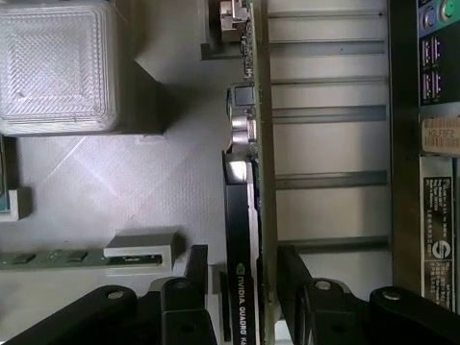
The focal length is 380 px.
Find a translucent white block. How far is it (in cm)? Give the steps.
Location: (54, 64)
Endpoints: (58, 3), (63, 133)
Size in pixels = √((63 - 58)² + (133 - 3)²) = 130 px
True size ≈ 2.7 cm
Depth = focal length · true size / size in pixels = 380 · 2.7 / 130 = 7.9 cm
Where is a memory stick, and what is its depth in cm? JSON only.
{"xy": [23, 259], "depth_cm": 21.1}
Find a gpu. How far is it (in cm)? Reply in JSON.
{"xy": [241, 223], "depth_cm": 14.5}
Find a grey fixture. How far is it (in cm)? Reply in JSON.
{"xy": [102, 185], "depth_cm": 21.9}
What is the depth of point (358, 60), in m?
0.225
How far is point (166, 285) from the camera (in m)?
0.113
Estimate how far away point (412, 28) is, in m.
0.202
